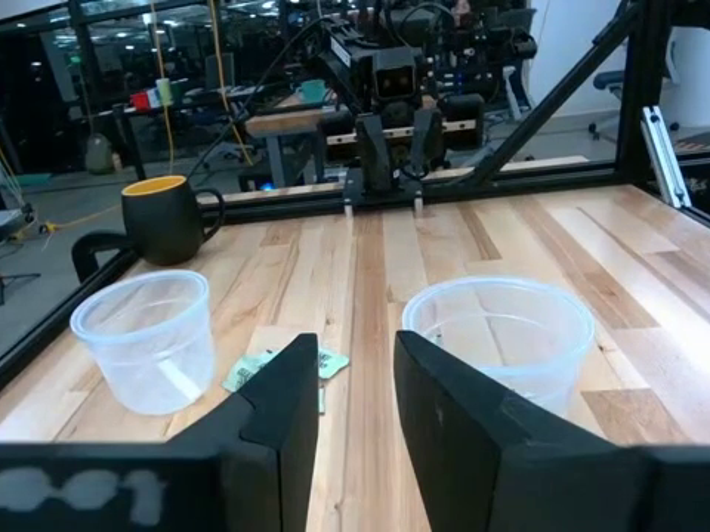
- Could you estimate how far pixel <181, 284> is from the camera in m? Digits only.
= 0.396
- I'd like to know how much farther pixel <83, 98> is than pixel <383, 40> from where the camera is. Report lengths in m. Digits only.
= 3.967
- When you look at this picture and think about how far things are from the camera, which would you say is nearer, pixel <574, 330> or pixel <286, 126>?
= pixel <574, 330>
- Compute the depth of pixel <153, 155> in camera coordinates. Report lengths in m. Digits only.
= 4.811
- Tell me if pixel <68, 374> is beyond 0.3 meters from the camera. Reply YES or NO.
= YES
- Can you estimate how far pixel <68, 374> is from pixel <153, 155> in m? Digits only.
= 4.910
